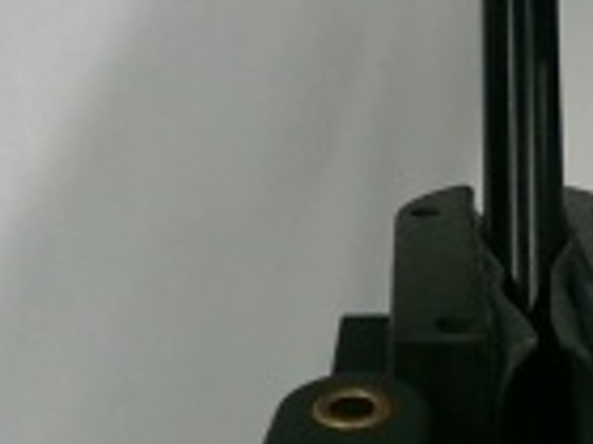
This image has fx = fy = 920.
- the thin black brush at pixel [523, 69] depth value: 11 cm.
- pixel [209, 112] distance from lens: 22 cm.
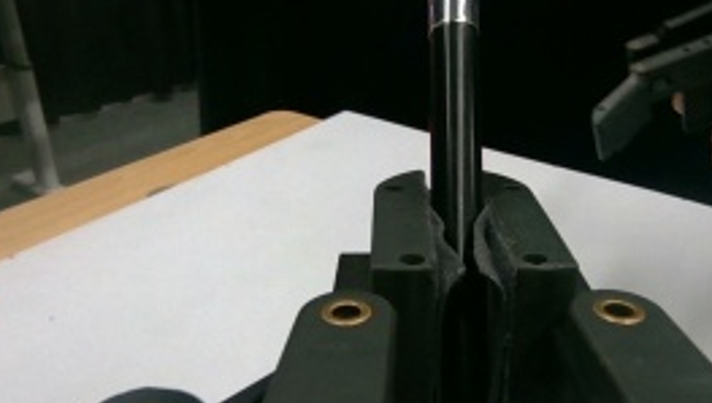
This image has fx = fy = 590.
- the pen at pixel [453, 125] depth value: 11 cm.
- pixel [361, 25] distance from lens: 120 cm.
